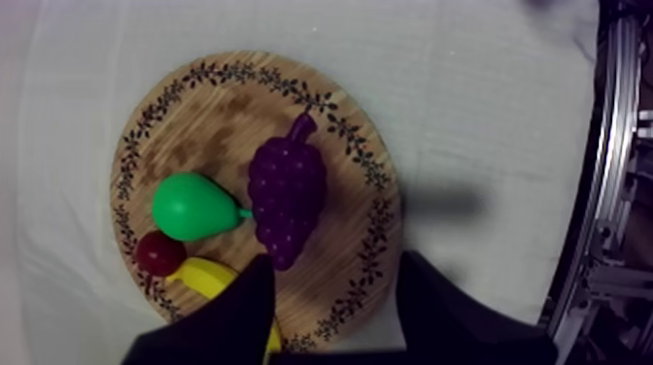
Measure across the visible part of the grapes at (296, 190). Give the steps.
Physical size ~ 6.5 cm
Opposite edges: (251, 200), (326, 185)
Size in the image = sqrt((326 - 251)**2 + (200 - 185)**2) = 76 px
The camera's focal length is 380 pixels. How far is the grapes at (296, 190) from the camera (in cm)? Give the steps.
Distance from the camera = focal length * physical size / size in the image = 380 * 6.5 / 76 = 32.5 cm
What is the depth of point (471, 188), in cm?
32.9
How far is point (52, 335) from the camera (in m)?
0.467
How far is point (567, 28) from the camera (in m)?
0.291
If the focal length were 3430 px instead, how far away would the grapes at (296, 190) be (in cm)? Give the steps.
Distance from the camera = focal length * physical size / size in the image = 3430 * 6.5 / 76 = 293.4 cm
